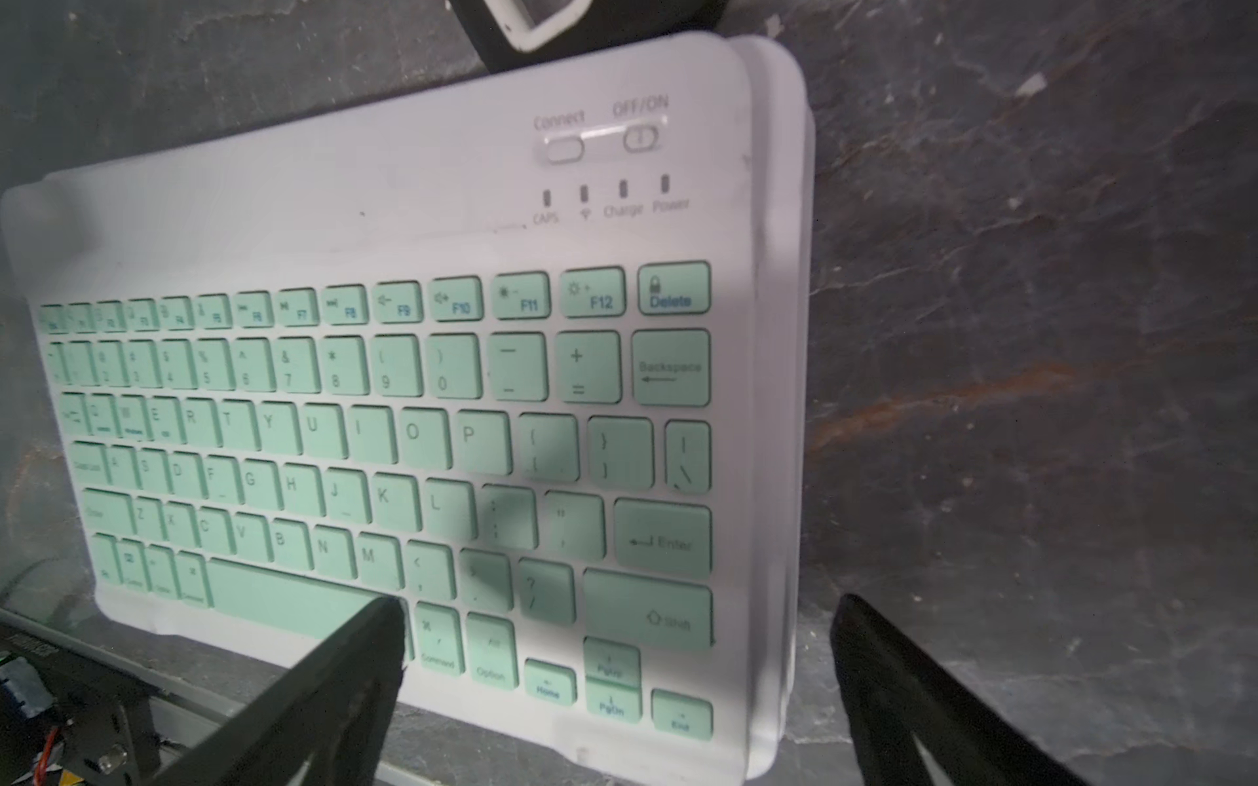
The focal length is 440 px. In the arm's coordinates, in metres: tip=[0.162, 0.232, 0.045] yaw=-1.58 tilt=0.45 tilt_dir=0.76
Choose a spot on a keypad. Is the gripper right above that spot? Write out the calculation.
Keypad: pixel (316, 470)
Where the gripper would land: (625, 624)
Error right in the image ~ -0.089 m
Error up in the image ~ 0.023 m
Image right, in the arm's axes = (cos(yaw), sin(yaw)) = (cos(-1.58), sin(-1.58)) = (-0.009, -1.000)
Image up, in the arm's axes = (-sin(yaw), cos(yaw)) = (1.000, -0.009)
Move = error right * image right + error up * image up = -0.089 * (-0.009, -1.000) + 0.023 * (1.000, -0.009) = (0.024, 0.089) m
New position = tip + move = (0.162, 0.232) + (0.024, 0.089) = (0.186, 0.321) m
Distance to move = sqrt(0.024**2 + 0.089**2) = 0.092 m
Lined up (within 0.02 m)? 0.092 >= 0.02, so no
